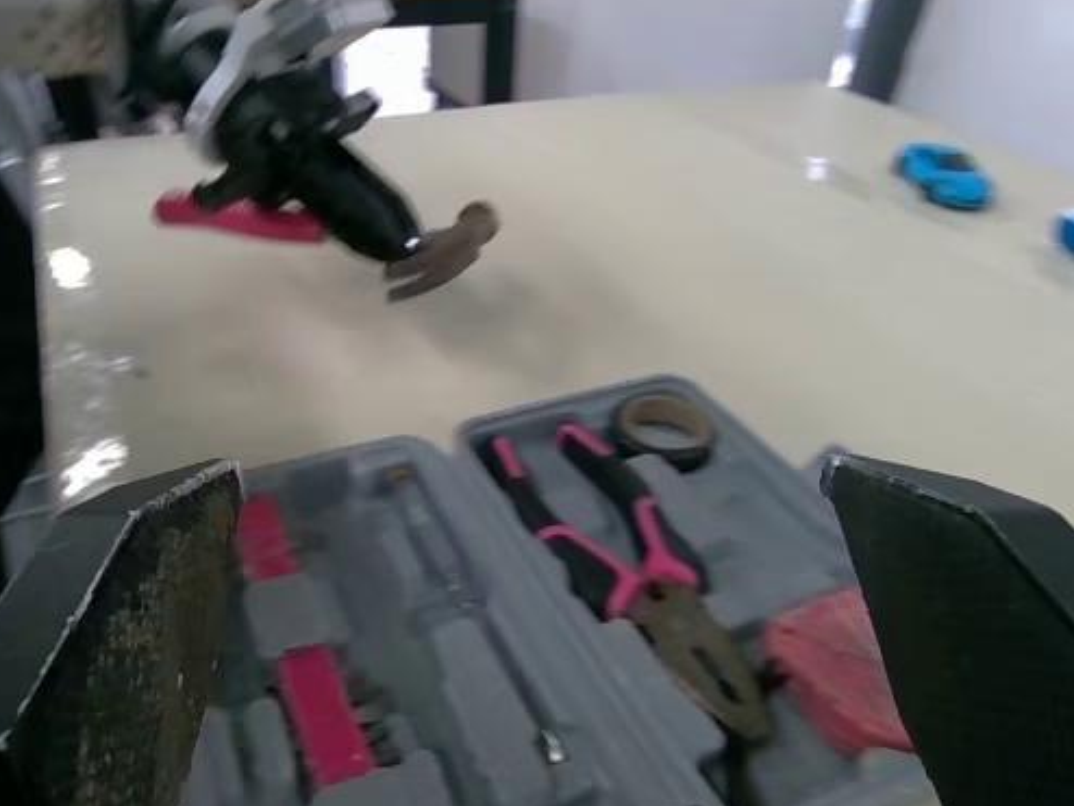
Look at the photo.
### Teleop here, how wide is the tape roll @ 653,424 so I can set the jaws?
4.2 centimetres

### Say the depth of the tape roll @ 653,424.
35.1 centimetres

